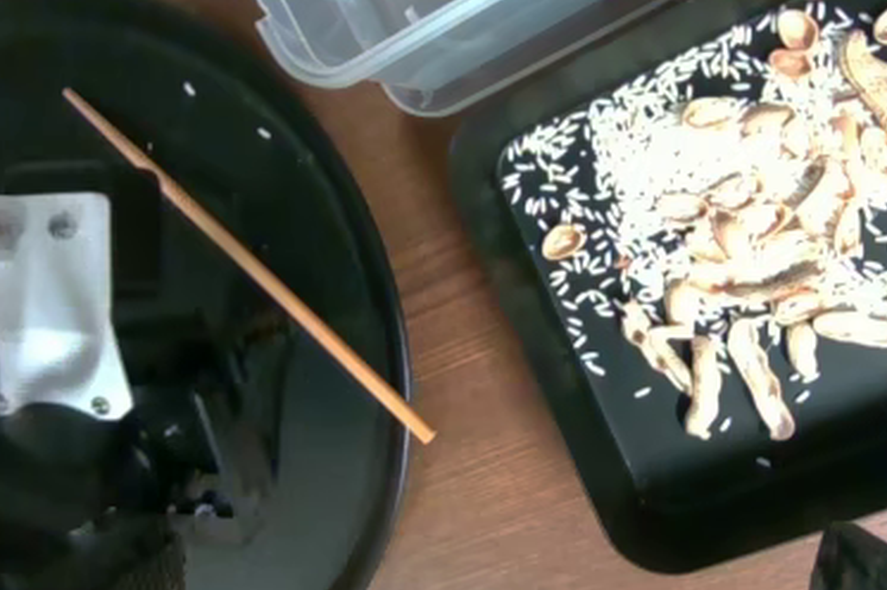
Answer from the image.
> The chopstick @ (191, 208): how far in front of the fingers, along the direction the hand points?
Looks like 10.1 inches.
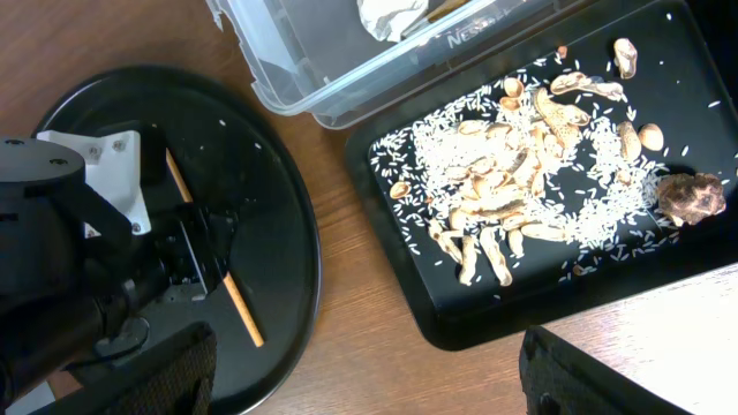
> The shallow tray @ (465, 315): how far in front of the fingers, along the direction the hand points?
Looks like 7.0 inches.
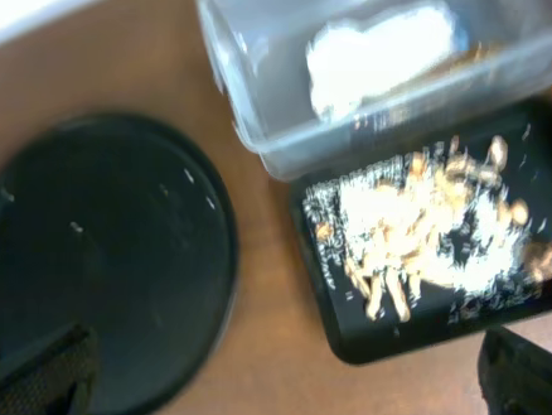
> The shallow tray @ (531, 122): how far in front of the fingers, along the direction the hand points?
Looks like 13.1 inches.
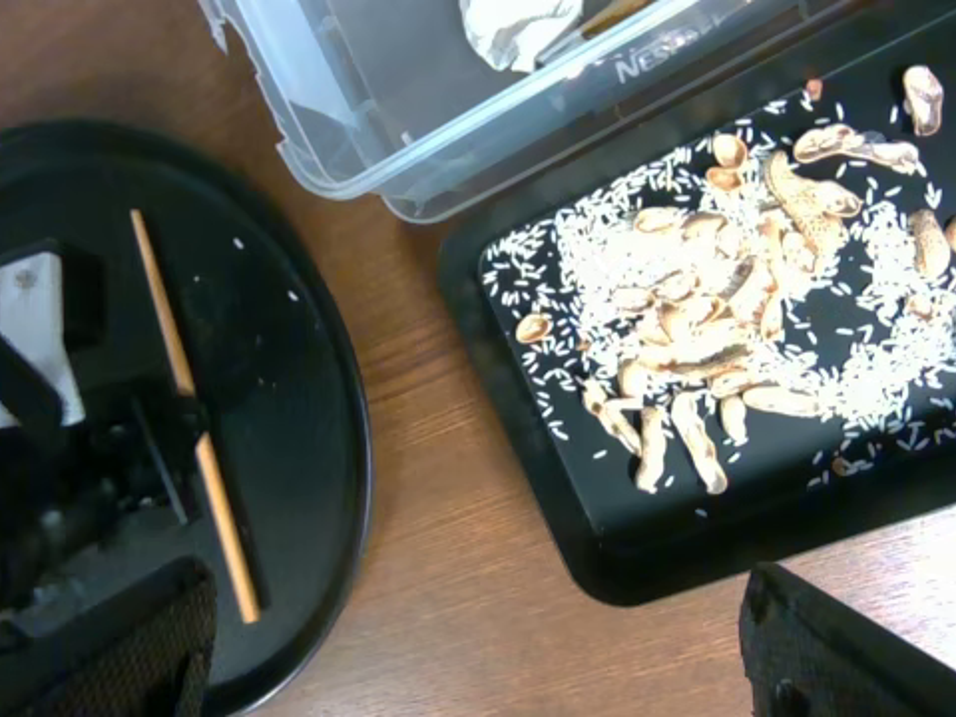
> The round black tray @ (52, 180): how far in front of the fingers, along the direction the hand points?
Looks like 12.3 inches.
